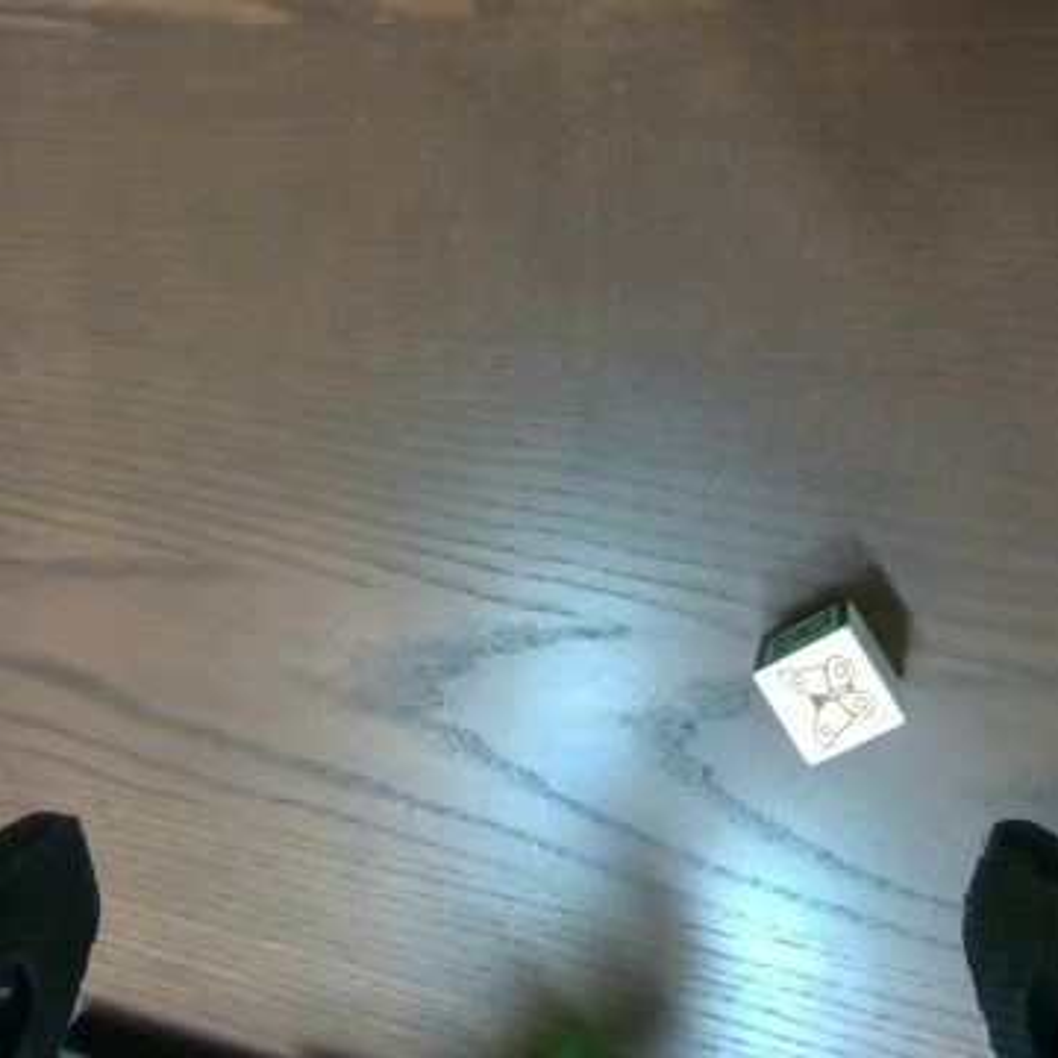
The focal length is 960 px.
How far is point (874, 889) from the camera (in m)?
0.295
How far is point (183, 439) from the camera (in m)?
0.340
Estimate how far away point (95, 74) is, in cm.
32.4
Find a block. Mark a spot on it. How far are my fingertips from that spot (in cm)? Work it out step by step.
Where the fingertips would meet: pixel (512, 868), depth ≈ 9.5 cm
Block: pixel (824, 674), depth ≈ 25.7 cm
Ahead = object depth - fingertip depth = 25.7 - 9.5 = 16.2 cm
Right of the fingertips ≈ 8.2 cm
Down from the fingertips ≈ 0.5 cm
Total distance = sqrt(ahead^2 + right^2 + down^2) = sqrt(16.2^2 + 8.2^2 + 0.5^2) = 18.2 cm
